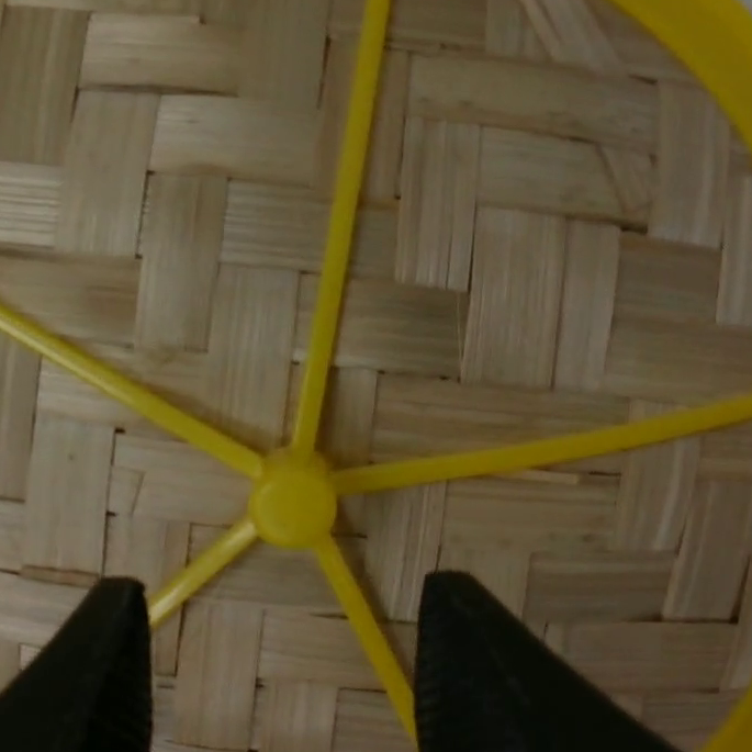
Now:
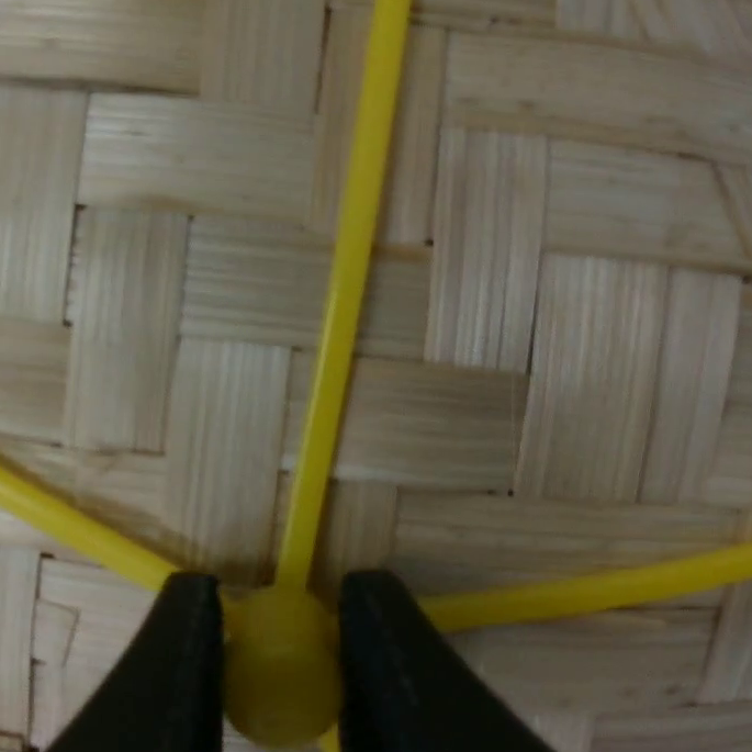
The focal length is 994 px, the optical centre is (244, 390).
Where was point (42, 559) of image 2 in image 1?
[116, 433]
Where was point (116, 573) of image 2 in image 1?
[173, 440]
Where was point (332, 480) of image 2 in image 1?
[332, 366]
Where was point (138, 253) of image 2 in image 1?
[192, 204]
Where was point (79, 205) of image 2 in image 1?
[149, 172]
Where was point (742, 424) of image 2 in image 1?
[625, 331]
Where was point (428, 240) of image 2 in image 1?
[397, 196]
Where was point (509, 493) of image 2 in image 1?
[457, 379]
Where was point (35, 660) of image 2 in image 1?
[109, 512]
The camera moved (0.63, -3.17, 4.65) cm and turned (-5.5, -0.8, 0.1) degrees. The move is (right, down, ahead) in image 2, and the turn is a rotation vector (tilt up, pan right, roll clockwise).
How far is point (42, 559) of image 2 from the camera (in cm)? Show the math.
Same point in image 1: (116, 433)
Lens distortion: small
Corrected for the turn = (116, 433) rotated by (5.5, 0.8, -0.1) degrees = (130, 338)
Parallax in y = 338 - 559 = -221 px
Pixels from centre = 338 - 390 = -52 px
Depth = (focal length · move down - pixels from centre · move ahead) / parallax = (994 · (-3.17) - (-52) · 4.65) / (-221) = (-3150.98 - (-241.8)) / (-221) = -2909.18 / (-221) = 13.2 cm
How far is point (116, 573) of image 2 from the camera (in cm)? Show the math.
Same point in image 1: (173, 440)
Lens distortion: small
Corrected for the turn = (173, 440) rotated by (5.5, 0.8, -0.1) degrees = (187, 345)
Parallax in y = 345 - 573 = -228 px
Pixels from centre = 345 - 390 = -45 px
Depth = (focal length · move down - pixels from centre · move ahead) / parallax = (994 · (-3.17) - (-45) · 4.65) / (-228) = (-3150.98 - (-209.25)) / (-228) = -2941.73 / (-228) = 12.9 cm
